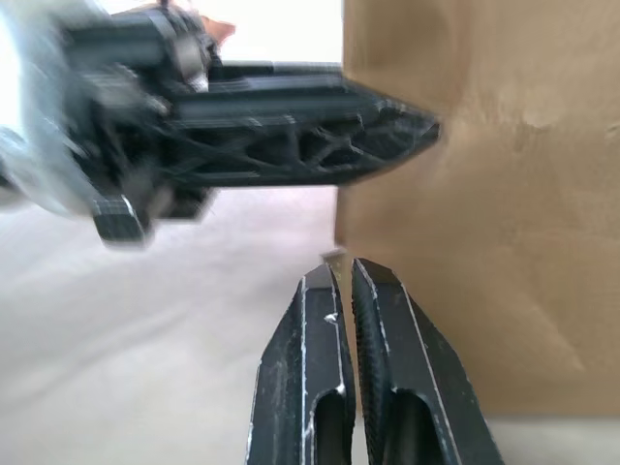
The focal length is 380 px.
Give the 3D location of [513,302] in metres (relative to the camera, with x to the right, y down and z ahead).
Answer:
(0.061, 0.021, 0.110)

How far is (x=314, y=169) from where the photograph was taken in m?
0.111

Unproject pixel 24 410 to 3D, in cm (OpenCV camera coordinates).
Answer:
(-12.7, 8.1, 17.1)

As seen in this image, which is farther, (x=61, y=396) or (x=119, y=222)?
(x=61, y=396)

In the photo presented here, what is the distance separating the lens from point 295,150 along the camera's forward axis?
109 millimetres

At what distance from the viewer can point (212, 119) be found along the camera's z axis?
0.345 feet

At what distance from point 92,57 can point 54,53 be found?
1.2 cm

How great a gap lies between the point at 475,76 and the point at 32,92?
116mm

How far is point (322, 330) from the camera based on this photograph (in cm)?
6.8

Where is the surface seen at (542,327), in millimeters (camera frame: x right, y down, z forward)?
(69, 28, 109)

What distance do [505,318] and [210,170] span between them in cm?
9.5

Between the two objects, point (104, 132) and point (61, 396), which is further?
point (61, 396)

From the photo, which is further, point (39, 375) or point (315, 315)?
point (39, 375)

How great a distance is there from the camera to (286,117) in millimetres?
104

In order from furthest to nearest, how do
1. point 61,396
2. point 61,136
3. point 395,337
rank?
1. point 61,396
2. point 61,136
3. point 395,337

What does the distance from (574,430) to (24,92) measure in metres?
0.183

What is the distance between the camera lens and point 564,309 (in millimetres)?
109

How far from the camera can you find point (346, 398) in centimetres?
6.1

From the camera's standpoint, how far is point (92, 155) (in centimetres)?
10.3

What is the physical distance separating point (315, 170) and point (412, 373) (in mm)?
66

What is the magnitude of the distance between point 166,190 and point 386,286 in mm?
73

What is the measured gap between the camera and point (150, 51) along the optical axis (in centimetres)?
9.9

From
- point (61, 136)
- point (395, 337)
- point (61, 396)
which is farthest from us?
point (61, 396)
